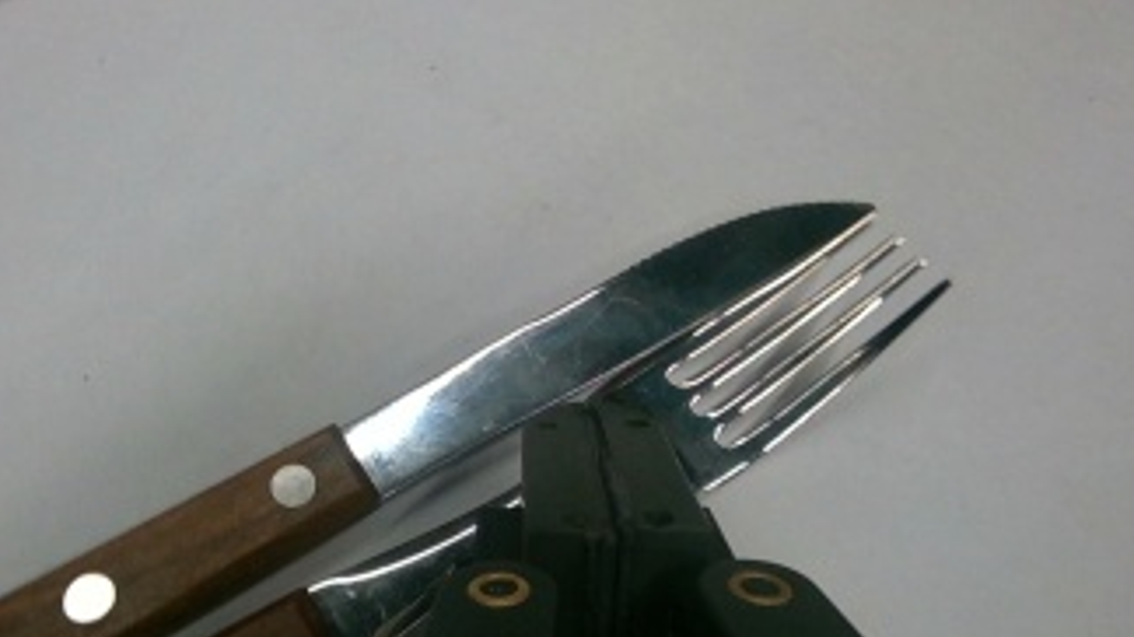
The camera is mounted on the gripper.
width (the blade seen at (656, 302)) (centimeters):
1.1
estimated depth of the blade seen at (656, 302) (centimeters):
10.6
